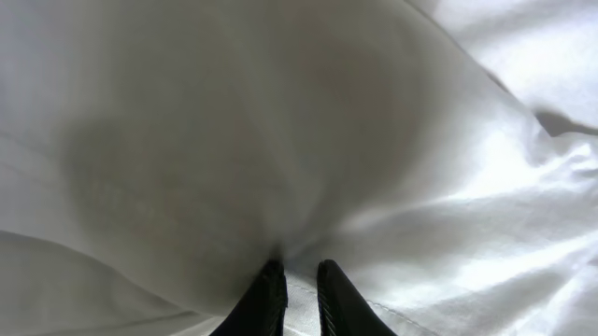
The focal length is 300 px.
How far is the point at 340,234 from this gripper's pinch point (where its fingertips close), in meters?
0.02

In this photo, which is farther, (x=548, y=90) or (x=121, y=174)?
(x=548, y=90)

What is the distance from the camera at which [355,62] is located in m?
0.09

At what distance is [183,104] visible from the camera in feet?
0.27

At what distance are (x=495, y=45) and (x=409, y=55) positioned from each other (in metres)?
0.03

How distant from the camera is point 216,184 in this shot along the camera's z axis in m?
0.09

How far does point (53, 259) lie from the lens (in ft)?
0.27

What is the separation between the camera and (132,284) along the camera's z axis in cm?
8.9

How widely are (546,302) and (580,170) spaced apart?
59mm

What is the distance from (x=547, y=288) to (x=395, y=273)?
0.243ft

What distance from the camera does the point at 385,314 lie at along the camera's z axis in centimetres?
11.3

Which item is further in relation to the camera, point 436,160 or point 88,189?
point 436,160

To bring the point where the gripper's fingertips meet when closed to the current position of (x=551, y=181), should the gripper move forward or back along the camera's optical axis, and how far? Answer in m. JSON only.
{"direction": "forward", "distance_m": 0.020}

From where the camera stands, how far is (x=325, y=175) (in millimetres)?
96

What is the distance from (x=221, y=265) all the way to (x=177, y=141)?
0.04m

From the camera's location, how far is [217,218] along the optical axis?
9.1 cm

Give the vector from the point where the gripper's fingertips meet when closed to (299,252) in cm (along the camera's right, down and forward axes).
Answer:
(0.0, -0.6, 0.4)

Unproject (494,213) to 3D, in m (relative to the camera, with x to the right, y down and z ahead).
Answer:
(0.073, 0.017, 0.113)

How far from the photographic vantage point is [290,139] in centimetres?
9.1

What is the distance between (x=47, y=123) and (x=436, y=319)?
0.14 m

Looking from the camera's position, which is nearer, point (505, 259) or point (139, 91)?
point (139, 91)

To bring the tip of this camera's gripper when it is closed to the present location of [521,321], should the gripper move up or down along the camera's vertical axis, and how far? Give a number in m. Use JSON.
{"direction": "down", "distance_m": 0.032}

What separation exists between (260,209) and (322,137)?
0.096ft

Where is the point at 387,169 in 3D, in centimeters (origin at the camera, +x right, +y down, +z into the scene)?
(2.8, 0.0, 10.0)

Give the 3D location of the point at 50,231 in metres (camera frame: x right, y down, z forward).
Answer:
(-0.068, 0.017, 0.081)
